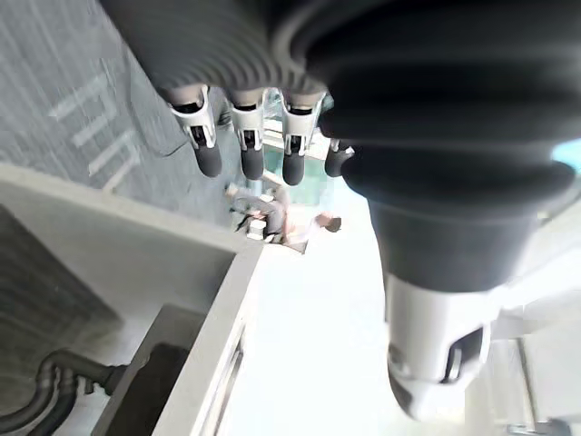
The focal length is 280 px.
The spot at (367, 129) is how far from the camera? Report lengths in centimetres. No need to be exact. Answer in JSON.
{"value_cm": 7}

the camera and the spot at (126, 99) more than 200 cm apart? Answer in JSON.
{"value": false}

How far is the spot at (314, 38) from where the picture was taken? Report lengths in centimetres. No need to be exact. Answer in JSON.
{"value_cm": 6}

What is the direct line distance between the spot at (345, 128) and the spot at (314, 38)? Report lengths in centimetres. No need to be exact. Answer in JSON.
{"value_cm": 2}

For this image, determine the depth of the spot at (353, 133). Report lengths in centimetres. No need to be exact. Answer in JSON.
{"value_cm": 7}

Find the distance between the spot at (148, 31) and the camera. Report lengths in centimetres. No need to be exact. Answer in JSON.
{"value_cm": 8}

From where this photo was taken, how far away is the spot at (345, 128)? Report lengths in centimetres. No need to be exact. Answer in JSON.
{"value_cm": 7}

Give the 3D distance separating the spot at (353, 133) and the spot at (148, 31). Report lengths in centimetres. No need to be exact. Answer in JSON.
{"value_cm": 6}

